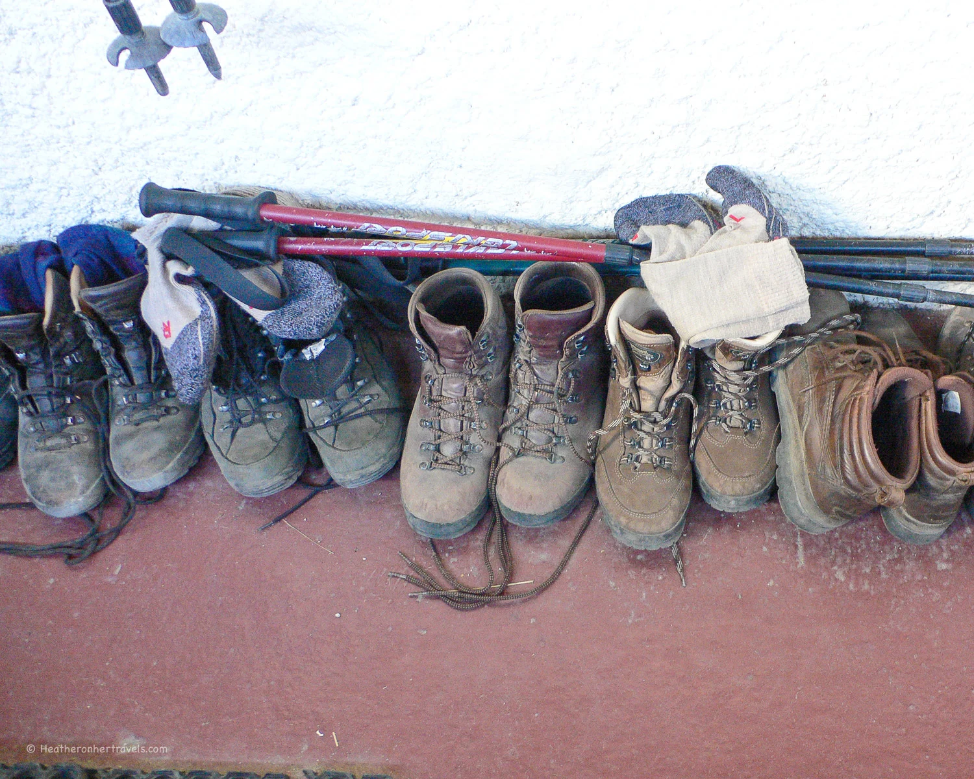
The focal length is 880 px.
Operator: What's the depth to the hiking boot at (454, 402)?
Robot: 102.9 centimetres
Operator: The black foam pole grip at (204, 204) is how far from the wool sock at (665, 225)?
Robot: 49.3 centimetres
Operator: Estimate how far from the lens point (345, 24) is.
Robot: 84.4 centimetres
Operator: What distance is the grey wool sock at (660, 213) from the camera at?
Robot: 96.3 centimetres
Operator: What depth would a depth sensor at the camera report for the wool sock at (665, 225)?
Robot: 95.3 centimetres
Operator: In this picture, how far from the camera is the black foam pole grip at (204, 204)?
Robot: 92.1 centimetres
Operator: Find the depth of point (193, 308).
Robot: 94.6 centimetres
